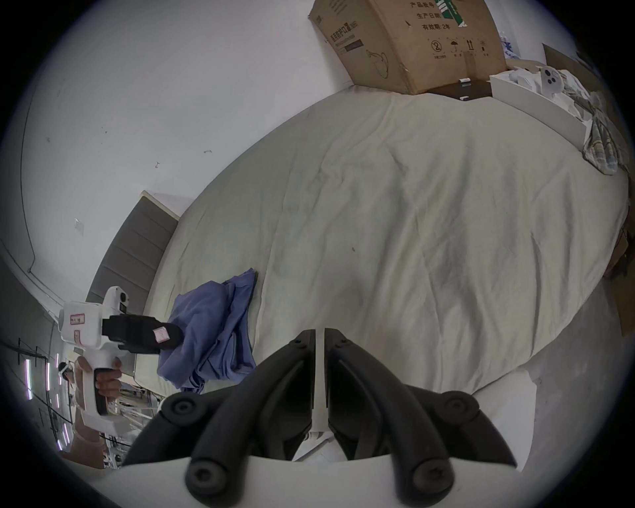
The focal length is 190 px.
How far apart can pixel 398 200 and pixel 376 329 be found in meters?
0.16

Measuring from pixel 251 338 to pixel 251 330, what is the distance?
0.039ft

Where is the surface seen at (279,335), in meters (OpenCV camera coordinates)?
(-0.045, 0.098, 0.211)

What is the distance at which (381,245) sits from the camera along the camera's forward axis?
0.666 ft

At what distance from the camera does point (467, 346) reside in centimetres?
11.1

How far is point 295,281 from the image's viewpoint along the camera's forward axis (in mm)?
241

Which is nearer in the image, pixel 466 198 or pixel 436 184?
pixel 466 198

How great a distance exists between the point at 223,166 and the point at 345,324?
1219 millimetres

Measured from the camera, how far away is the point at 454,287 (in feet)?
0.46

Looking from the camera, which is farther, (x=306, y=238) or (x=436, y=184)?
(x=306, y=238)

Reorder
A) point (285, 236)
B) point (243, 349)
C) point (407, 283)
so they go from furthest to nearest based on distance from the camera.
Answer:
point (285, 236), point (243, 349), point (407, 283)

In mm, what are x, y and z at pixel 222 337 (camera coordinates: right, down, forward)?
(-139, 121, 235)

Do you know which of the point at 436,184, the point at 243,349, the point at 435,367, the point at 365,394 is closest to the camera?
the point at 365,394

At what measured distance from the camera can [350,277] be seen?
20.4cm

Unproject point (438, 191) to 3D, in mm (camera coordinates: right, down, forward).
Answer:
(151, -78, 194)

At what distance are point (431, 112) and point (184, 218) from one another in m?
1.31

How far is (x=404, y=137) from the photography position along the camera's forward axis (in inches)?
10.94

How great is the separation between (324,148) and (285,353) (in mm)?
437

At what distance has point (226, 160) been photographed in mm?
990

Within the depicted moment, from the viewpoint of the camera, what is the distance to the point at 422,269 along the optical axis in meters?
0.17

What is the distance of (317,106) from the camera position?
2.405 feet

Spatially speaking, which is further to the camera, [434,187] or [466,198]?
[434,187]

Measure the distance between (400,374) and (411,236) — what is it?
0.456 ft
